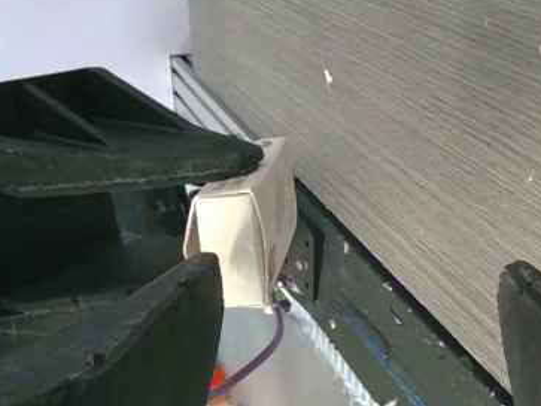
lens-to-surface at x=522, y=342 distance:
11.6cm
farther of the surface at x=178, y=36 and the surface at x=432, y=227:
The surface at x=178, y=36
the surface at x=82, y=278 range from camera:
19.7cm
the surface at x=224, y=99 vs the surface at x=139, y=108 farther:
The surface at x=224, y=99
